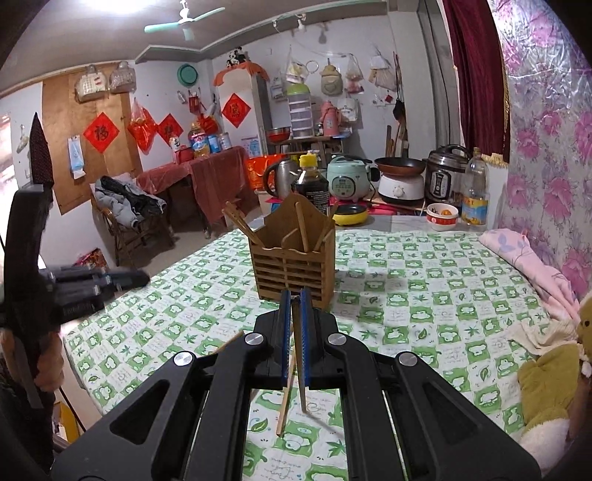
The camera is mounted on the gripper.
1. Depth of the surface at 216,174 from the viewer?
6.4 feet
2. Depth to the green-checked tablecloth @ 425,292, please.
1.3 feet
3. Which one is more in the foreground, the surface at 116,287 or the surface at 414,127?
the surface at 116,287
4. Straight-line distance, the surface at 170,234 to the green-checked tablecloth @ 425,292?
7.9 feet
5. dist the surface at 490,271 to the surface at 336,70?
8.3 feet
